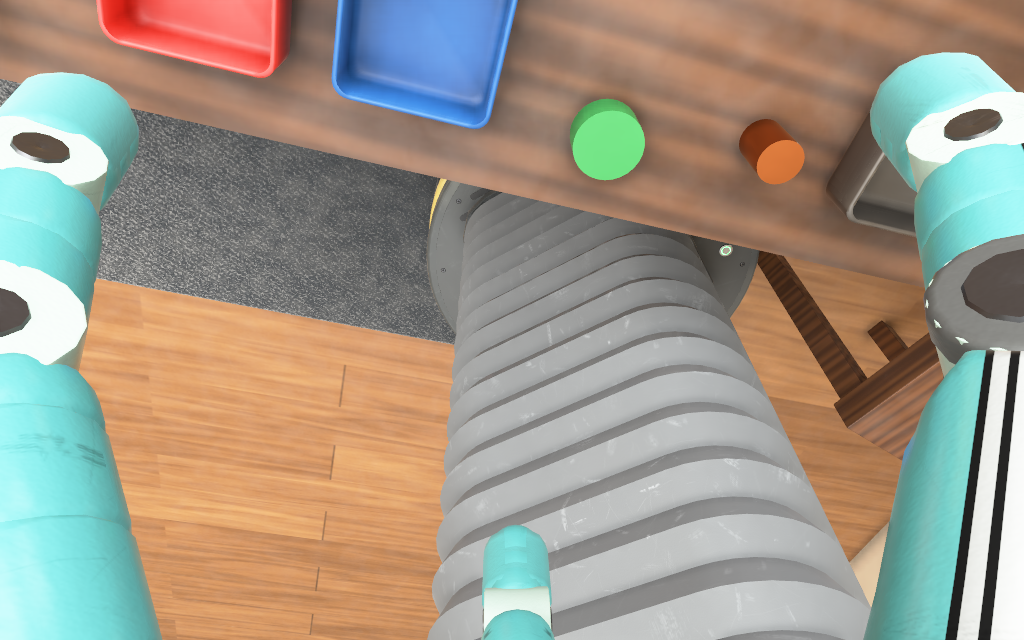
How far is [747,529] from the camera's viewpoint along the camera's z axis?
0.394 meters

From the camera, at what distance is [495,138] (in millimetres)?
412

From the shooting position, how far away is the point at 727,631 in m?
0.355

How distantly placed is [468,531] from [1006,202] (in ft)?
1.596

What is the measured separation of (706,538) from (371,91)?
0.335 m

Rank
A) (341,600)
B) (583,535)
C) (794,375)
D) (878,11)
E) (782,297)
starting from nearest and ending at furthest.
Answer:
1. (878,11)
2. (583,535)
3. (782,297)
4. (794,375)
5. (341,600)

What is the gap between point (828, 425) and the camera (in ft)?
5.398

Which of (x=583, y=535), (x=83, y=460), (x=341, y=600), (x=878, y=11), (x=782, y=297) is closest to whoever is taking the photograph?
(x=83, y=460)

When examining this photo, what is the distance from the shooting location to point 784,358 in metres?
1.510

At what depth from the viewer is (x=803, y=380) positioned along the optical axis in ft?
5.091

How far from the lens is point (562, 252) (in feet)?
2.427

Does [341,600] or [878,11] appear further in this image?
[341,600]

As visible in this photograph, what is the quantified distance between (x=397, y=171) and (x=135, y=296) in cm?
66.1

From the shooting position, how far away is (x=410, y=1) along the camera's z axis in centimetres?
36.1

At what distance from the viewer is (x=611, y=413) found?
516mm

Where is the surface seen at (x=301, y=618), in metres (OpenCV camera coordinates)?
(-0.706, 1.001, 2.160)

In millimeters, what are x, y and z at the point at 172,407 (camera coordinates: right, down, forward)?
(-830, 214, 1575)

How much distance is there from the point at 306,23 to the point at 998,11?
39.9cm

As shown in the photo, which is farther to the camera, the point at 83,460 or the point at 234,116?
the point at 234,116

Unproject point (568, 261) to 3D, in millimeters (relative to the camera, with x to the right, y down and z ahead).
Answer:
(62, -64, 707)

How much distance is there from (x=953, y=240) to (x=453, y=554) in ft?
1.536

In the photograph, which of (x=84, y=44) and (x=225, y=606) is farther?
(x=225, y=606)

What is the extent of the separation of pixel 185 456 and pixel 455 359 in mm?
1276
